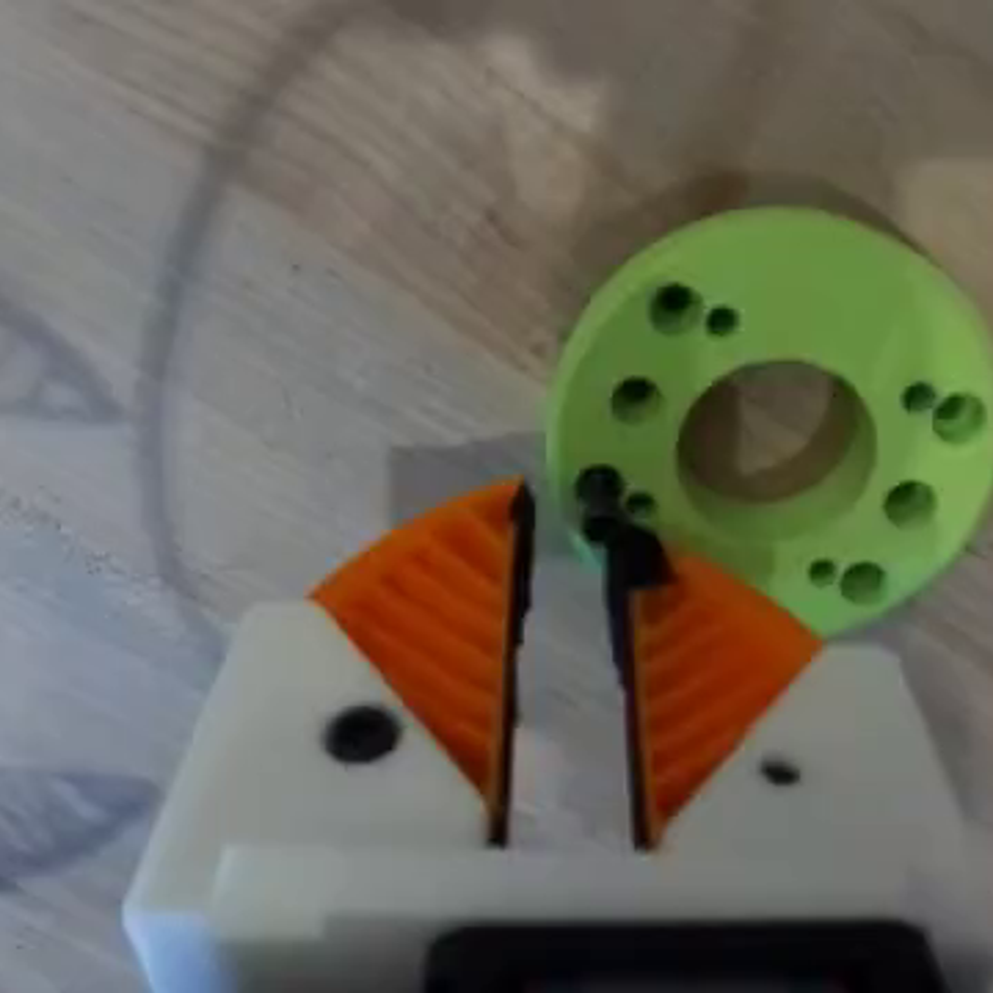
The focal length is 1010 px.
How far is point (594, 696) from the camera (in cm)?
24.1
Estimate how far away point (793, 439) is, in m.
0.202
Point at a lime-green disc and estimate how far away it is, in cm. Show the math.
Position in the image: (776, 285)
Edge pixels: (587, 309), (988, 499)
Span in the image = sqrt((988 - 587)**2 + (499 - 309)**2) = 444 px
Real span ~ 8.6 cm
Distance from the camera = focal length * real span / span in the image = 1010 * 8.6 / 444 = 19.6 cm
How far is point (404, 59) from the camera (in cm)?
18.8
